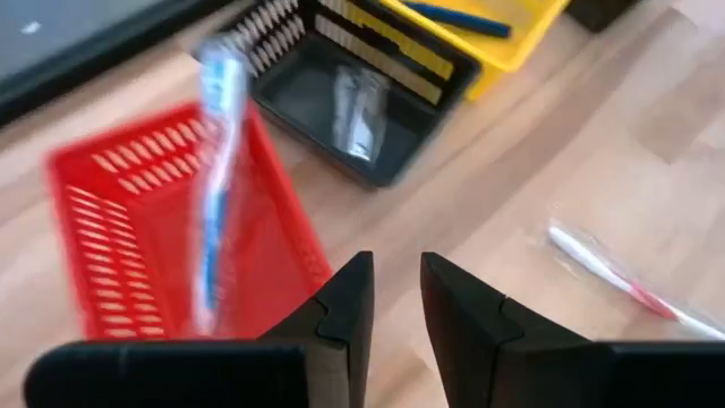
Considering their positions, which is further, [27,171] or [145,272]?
[27,171]

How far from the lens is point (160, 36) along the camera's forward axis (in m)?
0.29

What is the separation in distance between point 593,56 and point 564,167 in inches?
4.67

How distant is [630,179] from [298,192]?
24.8 cm

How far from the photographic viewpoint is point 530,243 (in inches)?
9.94

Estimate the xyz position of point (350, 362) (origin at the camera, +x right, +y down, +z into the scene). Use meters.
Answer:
(-0.003, 0.026, 0.063)

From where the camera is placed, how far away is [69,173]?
0.20 meters

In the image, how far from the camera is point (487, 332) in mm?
61

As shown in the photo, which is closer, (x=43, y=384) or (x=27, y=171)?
(x=43, y=384)

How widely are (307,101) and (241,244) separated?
118mm

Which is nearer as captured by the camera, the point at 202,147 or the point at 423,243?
the point at 202,147

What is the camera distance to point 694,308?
24.3 centimetres

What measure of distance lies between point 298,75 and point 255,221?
0.12m

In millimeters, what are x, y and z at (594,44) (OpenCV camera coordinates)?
(202, -144, 320)

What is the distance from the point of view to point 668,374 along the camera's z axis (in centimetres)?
3.5

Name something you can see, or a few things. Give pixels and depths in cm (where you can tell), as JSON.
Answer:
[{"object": "red bin", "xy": [125, 215], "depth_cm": 23.4}, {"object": "blue toothbrush", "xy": [215, 180], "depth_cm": 20.2}, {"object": "blue razor", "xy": [460, 17]}]

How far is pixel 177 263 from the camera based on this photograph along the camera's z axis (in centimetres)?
23.2

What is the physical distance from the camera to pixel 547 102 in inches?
11.63
